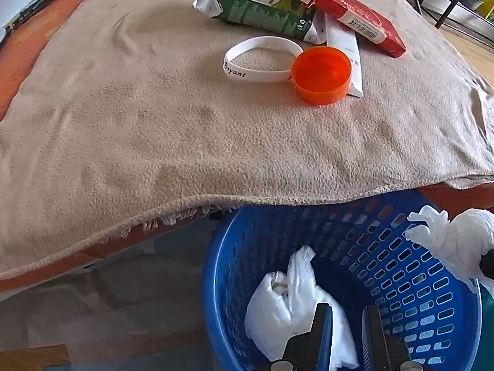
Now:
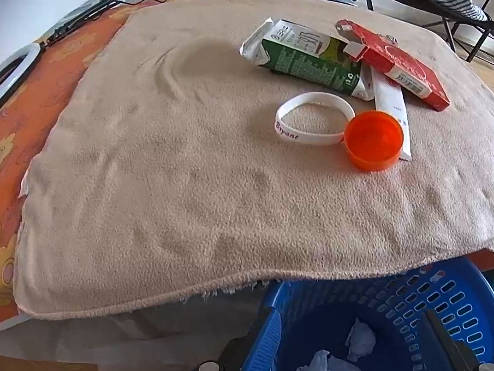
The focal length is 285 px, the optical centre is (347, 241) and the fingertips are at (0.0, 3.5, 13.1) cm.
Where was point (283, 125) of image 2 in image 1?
[231, 65]
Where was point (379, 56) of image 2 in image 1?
[331, 1]
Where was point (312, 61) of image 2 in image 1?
[264, 9]
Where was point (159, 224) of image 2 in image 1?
[105, 163]
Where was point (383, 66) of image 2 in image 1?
[335, 11]
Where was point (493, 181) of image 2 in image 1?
[452, 122]
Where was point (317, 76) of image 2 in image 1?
[268, 23]
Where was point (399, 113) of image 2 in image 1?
[351, 54]
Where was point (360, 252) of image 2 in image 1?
[305, 178]
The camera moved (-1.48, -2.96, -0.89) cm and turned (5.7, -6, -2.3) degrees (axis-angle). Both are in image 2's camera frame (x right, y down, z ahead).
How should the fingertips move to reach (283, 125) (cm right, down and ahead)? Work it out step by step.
Same point in image 1: (231, 65)
Lens distortion: too large to triangulate
Depth ≈ 20.6 cm
Right of the camera ≈ -4.9 cm
Down from the camera ≈ -9.0 cm
From the fingertips = (right, down, depth) − fingertips = (-4.9, -9.0, 20.6) − (0.0, 3.5, 13.1) = (-4.9, -12.5, 7.5) cm
If I closed now, would that point be between the fingertips? no
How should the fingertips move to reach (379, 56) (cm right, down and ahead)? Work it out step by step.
Same point in image 1: (331, 1)
Lens distortion: too large to triangulate
Depth ≈ 23.0 cm
Right of the camera ≈ 3.1 cm
Down from the camera ≈ -17.7 cm
From the fingertips = (right, down, depth) − fingertips = (3.1, -17.7, 23.0) − (0.0, 3.5, 13.1) = (3.1, -21.2, 9.9) cm
If I closed now, would that point be between the fingertips? no
